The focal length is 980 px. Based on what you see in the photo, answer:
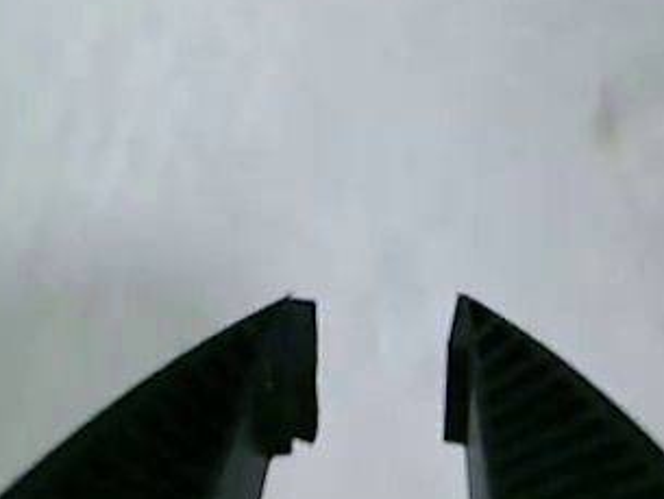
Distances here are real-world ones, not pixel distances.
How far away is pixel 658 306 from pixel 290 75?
0.091 m

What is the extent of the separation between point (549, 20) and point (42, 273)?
122 millimetres

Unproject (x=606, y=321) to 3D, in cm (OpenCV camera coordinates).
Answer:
(5.4, 1.4, 19.3)

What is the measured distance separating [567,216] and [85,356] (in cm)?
10.1

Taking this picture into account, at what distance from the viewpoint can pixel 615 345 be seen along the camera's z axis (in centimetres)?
19.1

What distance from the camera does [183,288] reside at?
200 mm

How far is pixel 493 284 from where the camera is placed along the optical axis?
0.196 metres

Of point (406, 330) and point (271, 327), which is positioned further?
point (406, 330)

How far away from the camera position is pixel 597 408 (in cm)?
10.8

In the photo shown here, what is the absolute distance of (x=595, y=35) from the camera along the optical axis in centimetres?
21.4

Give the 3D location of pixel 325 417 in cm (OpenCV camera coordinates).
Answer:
(-0.1, 3.2, 19.0)

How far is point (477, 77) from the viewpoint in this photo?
0.212 metres

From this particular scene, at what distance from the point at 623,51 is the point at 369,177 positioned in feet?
0.210

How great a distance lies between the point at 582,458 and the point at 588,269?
3.98 inches

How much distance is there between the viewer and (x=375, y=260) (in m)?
0.199

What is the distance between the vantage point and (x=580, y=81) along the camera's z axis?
0.211m

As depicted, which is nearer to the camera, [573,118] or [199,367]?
[199,367]

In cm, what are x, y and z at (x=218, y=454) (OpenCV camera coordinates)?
(-1.2, 2.1, 10.4)

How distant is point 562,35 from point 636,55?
0.017m

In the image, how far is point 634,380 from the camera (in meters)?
0.189

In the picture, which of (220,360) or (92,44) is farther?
(92,44)
